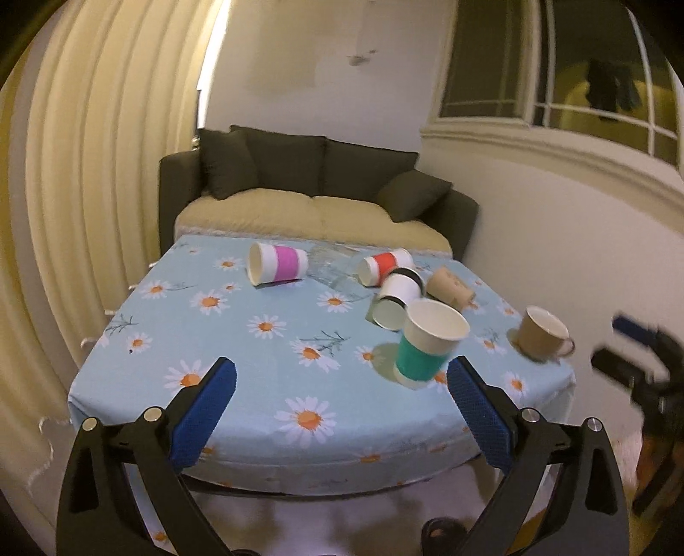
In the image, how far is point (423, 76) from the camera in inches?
48.92

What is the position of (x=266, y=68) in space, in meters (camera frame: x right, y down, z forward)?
(-0.449, -1.273, 1.100)

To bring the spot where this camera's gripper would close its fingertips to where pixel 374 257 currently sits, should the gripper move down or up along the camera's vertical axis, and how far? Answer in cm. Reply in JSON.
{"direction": "up", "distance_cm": 8.9}

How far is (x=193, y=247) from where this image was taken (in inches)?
20.10

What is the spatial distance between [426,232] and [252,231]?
0.715m

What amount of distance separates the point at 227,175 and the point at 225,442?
105.1 cm

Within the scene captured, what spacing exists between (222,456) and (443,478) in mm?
614

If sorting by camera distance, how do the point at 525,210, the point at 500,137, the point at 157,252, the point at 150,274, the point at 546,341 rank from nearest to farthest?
the point at 546,341, the point at 150,274, the point at 525,210, the point at 500,137, the point at 157,252

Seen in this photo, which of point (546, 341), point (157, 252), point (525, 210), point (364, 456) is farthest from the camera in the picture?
point (157, 252)

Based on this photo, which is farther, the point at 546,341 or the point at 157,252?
the point at 157,252

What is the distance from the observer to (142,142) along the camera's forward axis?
2.424ft

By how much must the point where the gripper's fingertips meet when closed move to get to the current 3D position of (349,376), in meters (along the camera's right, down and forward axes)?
(0.007, 0.071, 0.168)

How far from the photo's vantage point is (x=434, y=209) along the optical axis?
3.882 feet

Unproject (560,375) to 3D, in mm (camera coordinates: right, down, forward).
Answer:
(402, 166, 344)

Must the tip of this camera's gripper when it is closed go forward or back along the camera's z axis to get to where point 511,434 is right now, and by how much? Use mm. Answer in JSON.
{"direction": "back", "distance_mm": 72}

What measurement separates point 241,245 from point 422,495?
75.8 centimetres

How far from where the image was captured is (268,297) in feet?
1.347

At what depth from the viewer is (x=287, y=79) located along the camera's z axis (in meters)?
1.164

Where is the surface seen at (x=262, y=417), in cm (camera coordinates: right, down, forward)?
(-7.9, 12.7, 22.5)

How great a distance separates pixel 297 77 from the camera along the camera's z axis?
1.168m

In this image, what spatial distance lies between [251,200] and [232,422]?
956mm

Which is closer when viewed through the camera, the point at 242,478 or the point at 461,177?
the point at 242,478

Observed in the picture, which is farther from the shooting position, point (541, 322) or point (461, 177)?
point (461, 177)

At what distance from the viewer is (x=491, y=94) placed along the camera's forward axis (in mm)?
858

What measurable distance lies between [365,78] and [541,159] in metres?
1.131

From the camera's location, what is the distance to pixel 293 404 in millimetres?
247

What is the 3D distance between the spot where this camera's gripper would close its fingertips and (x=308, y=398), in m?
0.157
